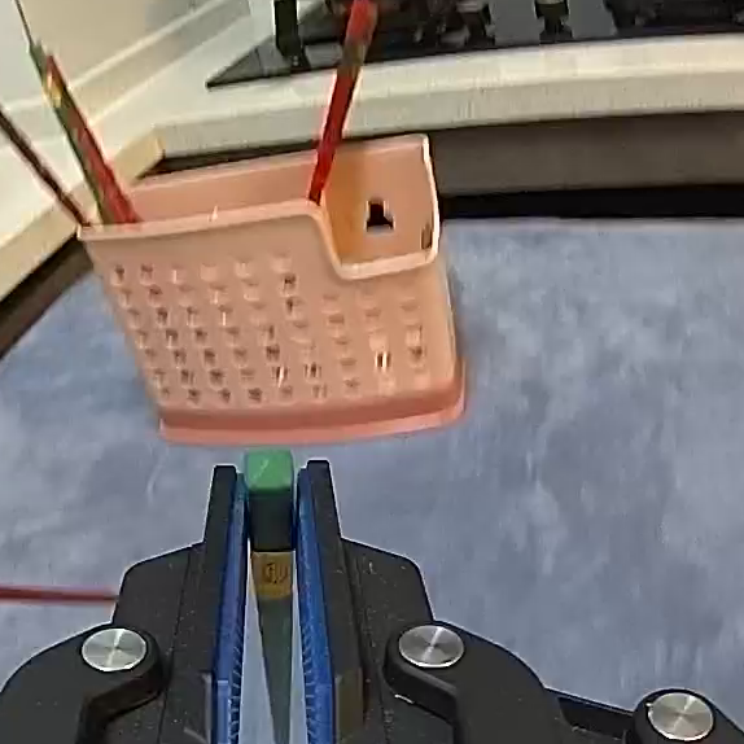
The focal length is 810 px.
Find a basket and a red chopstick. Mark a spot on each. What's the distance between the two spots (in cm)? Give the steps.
Basket: at (272, 315), depth ≈ 41.6 cm
Red chopstick: at (359, 11), depth ≈ 38.1 cm
Offset in the image plane ≈ 15.8 cm
Depth offset = 41.6 - 38.1 = 3.5 cm
Distance = sqrt(offset in the image plane^2 + depth offset^2) = sqrt(15.8^2 + 3.5^2) = 16.2 cm
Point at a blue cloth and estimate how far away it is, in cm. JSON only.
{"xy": [734, 467], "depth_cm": 34.5}
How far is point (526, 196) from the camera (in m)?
0.801
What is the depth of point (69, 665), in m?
0.073
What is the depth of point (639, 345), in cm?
44.7
